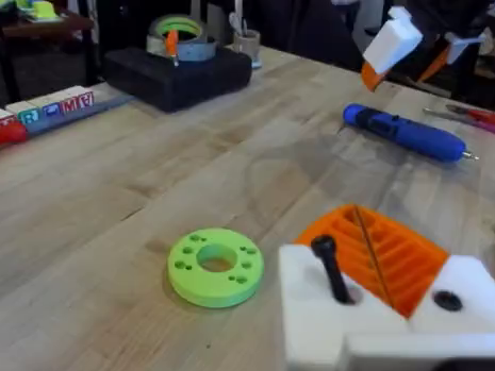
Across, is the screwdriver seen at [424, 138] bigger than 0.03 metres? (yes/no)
Yes.

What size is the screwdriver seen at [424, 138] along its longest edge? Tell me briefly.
The maximum extent of the screwdriver seen at [424, 138] is roughly 0.237 metres.

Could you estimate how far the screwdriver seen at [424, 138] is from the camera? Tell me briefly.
The range from the camera to the screwdriver seen at [424, 138] is 0.615 metres.

